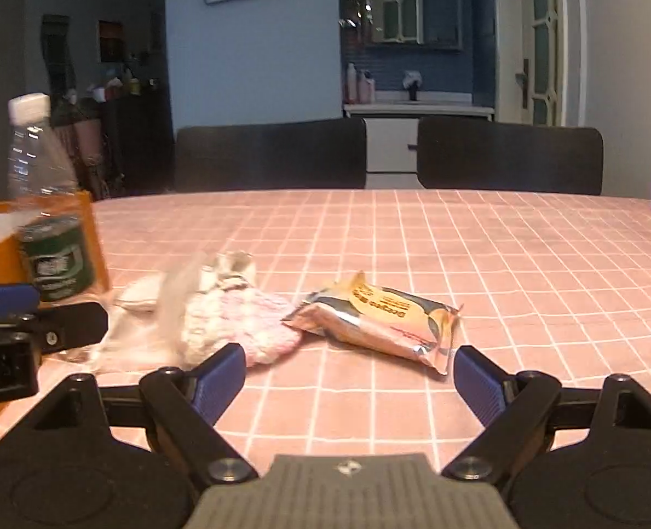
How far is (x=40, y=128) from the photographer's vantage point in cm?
24.6

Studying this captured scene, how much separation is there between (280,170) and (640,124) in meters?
0.87

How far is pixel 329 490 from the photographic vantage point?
52 mm

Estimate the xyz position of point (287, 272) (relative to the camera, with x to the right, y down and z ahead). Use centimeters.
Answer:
(-4.1, 0.9, 44.6)

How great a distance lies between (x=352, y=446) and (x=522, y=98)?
6.614 feet

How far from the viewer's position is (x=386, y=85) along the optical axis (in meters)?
2.34

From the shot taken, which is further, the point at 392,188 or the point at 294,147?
the point at 392,188

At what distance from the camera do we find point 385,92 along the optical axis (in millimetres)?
2362

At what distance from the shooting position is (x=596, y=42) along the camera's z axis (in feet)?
2.83

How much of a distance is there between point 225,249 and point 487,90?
2011 mm

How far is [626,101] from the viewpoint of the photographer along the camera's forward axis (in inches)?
30.85

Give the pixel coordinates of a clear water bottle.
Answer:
(49, 201)

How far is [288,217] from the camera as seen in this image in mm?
613

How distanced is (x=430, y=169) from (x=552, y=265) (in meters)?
0.41

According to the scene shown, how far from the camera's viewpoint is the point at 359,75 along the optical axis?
7.343 ft

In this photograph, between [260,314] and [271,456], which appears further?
[260,314]

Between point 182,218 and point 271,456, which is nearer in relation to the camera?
point 271,456

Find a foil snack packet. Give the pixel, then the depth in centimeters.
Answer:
(385, 320), 30.4 centimeters

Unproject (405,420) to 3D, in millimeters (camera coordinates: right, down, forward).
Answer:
(51, 102, 252)
